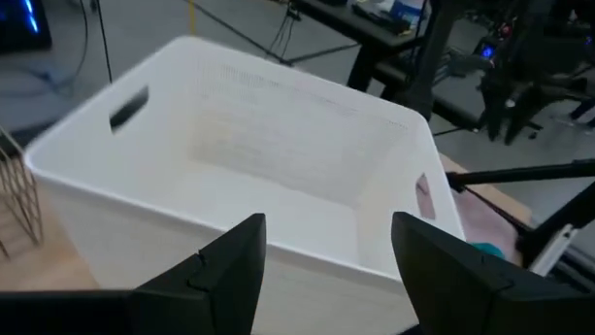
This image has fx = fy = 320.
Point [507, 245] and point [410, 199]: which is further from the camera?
When point [507, 245] and point [410, 199] are compared by camera distance, the farther is point [507, 245].
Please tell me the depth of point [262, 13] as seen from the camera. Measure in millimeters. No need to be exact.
The range from the camera to point [262, 13] is 4171 mm.
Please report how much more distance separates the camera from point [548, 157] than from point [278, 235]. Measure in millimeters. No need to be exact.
Compared with point [278, 235], point [548, 157] is farther from the lens by 2640 mm.
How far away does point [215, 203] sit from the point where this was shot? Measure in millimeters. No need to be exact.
The estimated depth of point [215, 203] from the camera is 511 mm.
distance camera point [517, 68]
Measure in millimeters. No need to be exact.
Point [517, 68] appears at a camera distance of 389 mm.
